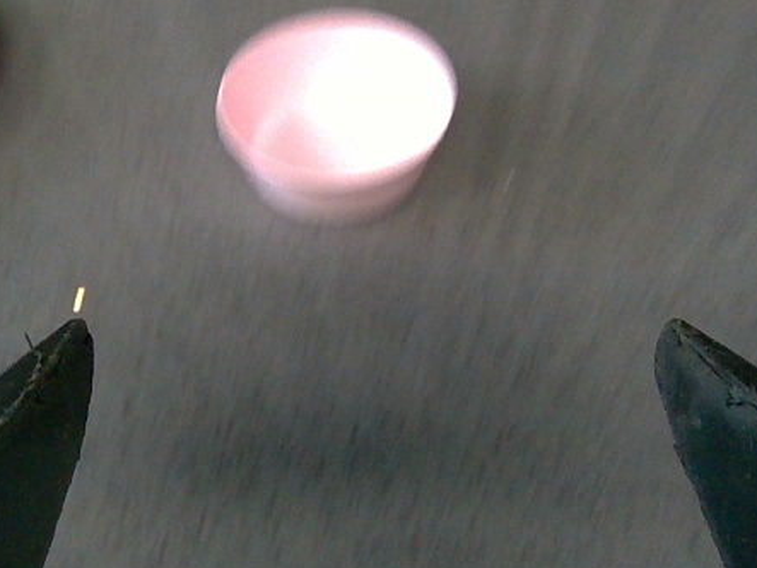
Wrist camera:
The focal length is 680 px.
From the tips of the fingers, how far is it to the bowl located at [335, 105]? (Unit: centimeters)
30.0 centimeters

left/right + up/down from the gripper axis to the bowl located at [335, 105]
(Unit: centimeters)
0.1 centimeters to the right; 8.6 centimeters down

